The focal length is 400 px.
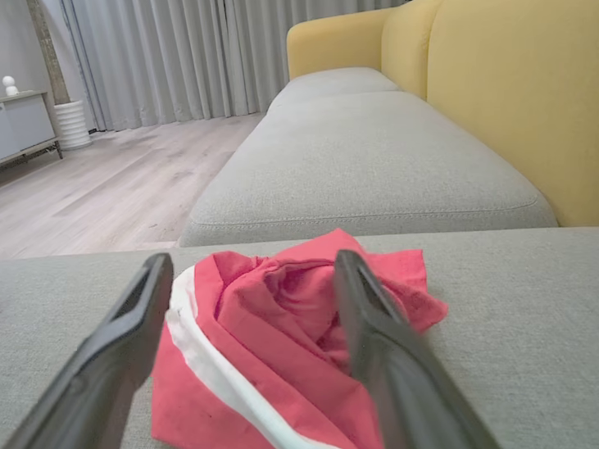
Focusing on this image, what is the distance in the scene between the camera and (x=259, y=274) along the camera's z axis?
19.9cm

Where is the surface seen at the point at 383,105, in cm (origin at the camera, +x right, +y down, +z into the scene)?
(23.5, -33.8, 119.1)

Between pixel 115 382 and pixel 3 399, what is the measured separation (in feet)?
0.835

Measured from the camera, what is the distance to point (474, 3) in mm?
1037

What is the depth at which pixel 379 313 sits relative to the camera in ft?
0.288

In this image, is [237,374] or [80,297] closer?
[237,374]

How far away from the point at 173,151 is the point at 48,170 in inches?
33.51

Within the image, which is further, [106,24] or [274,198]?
[106,24]

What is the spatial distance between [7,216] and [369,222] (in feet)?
6.169

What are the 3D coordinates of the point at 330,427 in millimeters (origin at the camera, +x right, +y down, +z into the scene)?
(13, 89, 178)

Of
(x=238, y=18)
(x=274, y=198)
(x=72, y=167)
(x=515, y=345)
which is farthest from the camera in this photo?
(x=238, y=18)

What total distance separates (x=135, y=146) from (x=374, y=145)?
2.585 m

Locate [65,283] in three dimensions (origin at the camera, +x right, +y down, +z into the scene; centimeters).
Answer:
(-24.1, 6.1, 38.9)

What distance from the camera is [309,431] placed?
0.574 feet

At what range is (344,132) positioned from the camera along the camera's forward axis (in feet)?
2.948

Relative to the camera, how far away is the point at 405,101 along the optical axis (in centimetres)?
124.3

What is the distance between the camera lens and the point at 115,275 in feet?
1.304

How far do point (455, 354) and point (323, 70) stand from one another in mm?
2657

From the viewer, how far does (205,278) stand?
0.265 metres

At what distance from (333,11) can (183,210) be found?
251.0 centimetres

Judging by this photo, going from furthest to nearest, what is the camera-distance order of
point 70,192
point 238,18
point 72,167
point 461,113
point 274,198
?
point 238,18 > point 72,167 > point 70,192 > point 461,113 > point 274,198

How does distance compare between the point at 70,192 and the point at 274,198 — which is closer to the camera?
the point at 274,198

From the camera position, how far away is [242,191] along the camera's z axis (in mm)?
672
